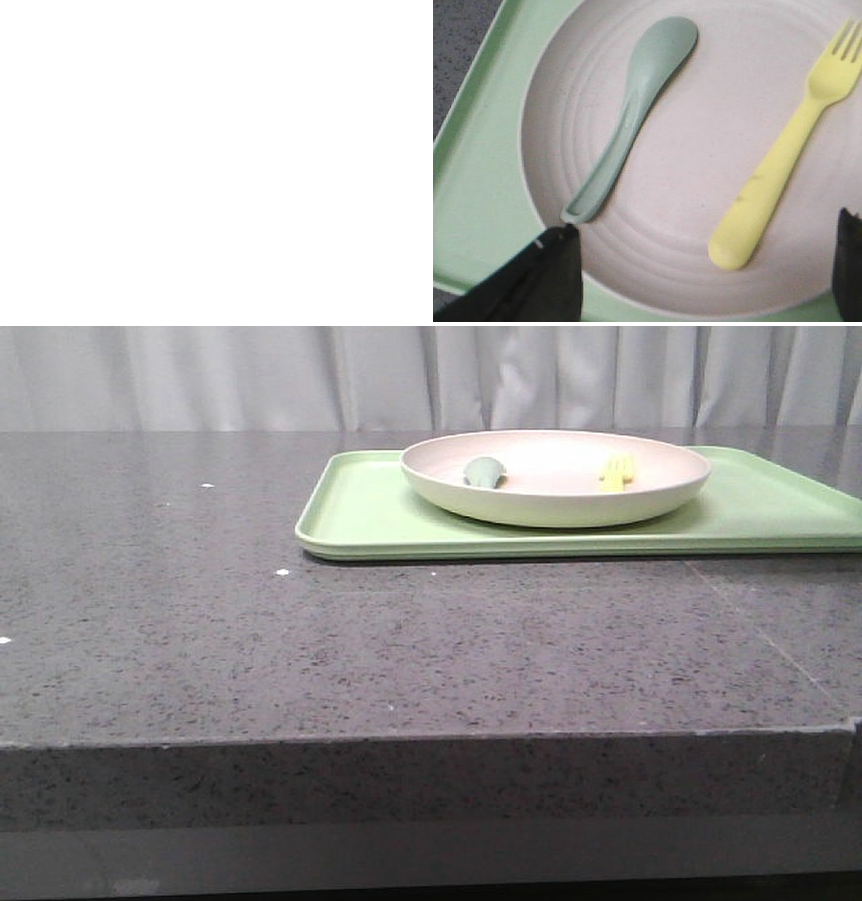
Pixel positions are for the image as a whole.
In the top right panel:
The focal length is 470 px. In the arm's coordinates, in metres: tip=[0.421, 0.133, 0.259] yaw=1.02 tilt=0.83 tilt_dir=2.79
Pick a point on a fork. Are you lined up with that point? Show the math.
Fork: pixel (794, 145)
Where the gripper would land, going straight down: (761, 302)
Error right in the picture ~ 0.024 m
Error up in the picture ~ 0.082 m
Picture right, in the arm's axes = (cos(yaw), sin(yaw)) = (cos(1.02), sin(1.02)) = (0.523, 0.852)
Picture up, in the arm's axes = (-sin(yaw), cos(yaw)) = (-0.852, 0.523)
Move = error right * picture right + error up * picture up = 0.024 * (0.523, 0.852) + 0.082 * (-0.852, 0.523) = (-0.057, 0.063) m
New position = tip + move = (0.421, 0.133) + (-0.057, 0.063) = (0.364, 0.196) m
Length of the move = sqrt((-0.057)**2 + 0.063**2) = 0.085 m
Lined up (within 0.02 m)? 0.085 >= 0.02, so no
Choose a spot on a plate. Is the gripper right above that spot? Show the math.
Plate: pixel (727, 115)
Where the gripper would land, going straight down: (761, 302)
Error right in the picture ~ -0.013 m
Error up in the picture ~ 0.107 m
Picture right, in the arm's axes = (cos(yaw), sin(yaw)) = (cos(1.02), sin(1.02)) = (0.523, 0.852)
Picture up, in the arm's axes = (-sin(yaw), cos(yaw)) = (-0.852, 0.523)
Move = error right * picture right + error up * picture up = -0.013 * (0.523, 0.852) + 0.107 * (-0.852, 0.523) = (-0.098, 0.045) m
New position = tip + move = (0.421, 0.133) + (-0.098, 0.045) = (0.323, 0.178) m
Length of the move = sqrt((-0.098)**2 + 0.045**2) = 0.108 m
Lined up (within 0.02 m)? 0.108 >= 0.02, so no
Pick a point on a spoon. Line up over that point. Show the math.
Spoon: pixel (636, 106)
Where the gripper would land, going straight down: (761, 302)
Error right in the picture ~ -0.067 m
Error up in the picture ~ 0.114 m
Picture right, in the arm's axes = (cos(yaw), sin(yaw)) = (cos(1.02), sin(1.02)) = (0.523, 0.852)
Picture up, in the arm's axes = (-sin(yaw), cos(yaw)) = (-0.852, 0.523)
Move = error right * picture right + error up * picture up = -0.067 * (0.523, 0.852) + 0.114 * (-0.852, 0.523) = (-0.132, 0.003) m
New position = tip + move = (0.421, 0.133) + (-0.132, 0.003) = (0.289, 0.136) m
Length of the move = sqrt((-0.132)**2 + 0.003**2) = 0.132 m
Already lined up (within 0.02 m)? 0.132 >= 0.02, so no
